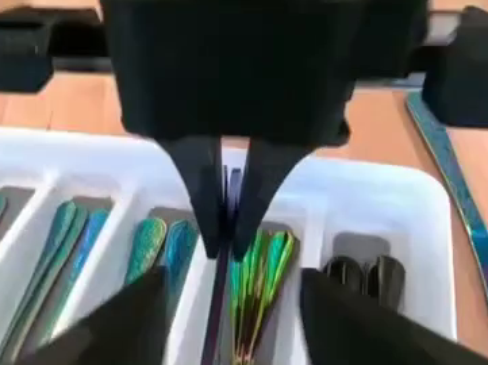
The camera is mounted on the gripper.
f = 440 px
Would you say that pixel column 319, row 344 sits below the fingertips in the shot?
Yes

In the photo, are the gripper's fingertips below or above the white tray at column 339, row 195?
Below

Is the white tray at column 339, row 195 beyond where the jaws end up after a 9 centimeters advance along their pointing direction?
Yes

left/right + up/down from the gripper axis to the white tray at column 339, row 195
Right: 7.5 centimeters and down: 2.7 centimeters

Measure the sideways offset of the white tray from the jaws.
Right: 7.5 centimeters

